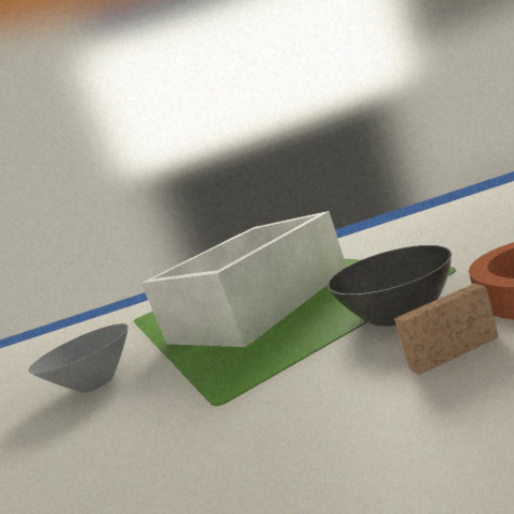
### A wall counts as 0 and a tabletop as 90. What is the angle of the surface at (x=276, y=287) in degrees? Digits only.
0

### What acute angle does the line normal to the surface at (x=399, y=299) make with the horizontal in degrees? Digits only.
26

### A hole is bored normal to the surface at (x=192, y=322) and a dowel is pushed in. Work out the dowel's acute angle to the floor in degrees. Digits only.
0

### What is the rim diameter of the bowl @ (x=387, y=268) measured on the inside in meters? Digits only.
0.098

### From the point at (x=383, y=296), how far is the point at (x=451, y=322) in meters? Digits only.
0.058

